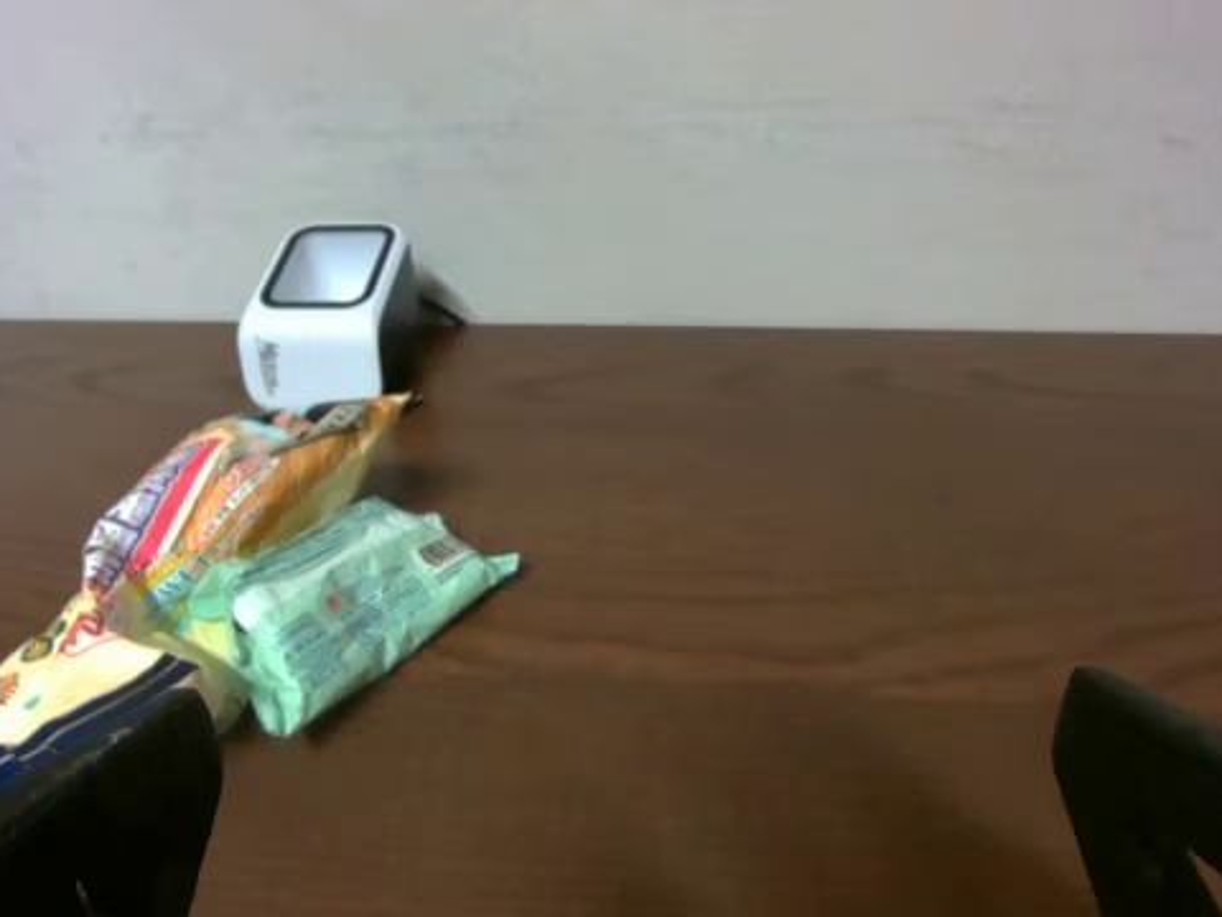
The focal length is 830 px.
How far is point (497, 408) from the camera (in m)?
0.509
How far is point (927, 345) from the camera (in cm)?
56.8
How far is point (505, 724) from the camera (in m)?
0.301
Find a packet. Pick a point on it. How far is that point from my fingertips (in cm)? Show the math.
Where the fingertips would meet: pixel (617, 758), depth ≈ 9.5 cm
Packet: pixel (339, 597), depth ≈ 31.3 cm
Ahead = object depth - fingertip depth = 31.3 - 9.5 = 21.8 cm
Right of the fingertips ≈ -10.6 cm
Down from the fingertips ≈ 1.9 cm
Straight-line distance = √(ahead² + right² + down²) = √(21.8² + (-10.6)² + 1.9²) = 24.3 cm
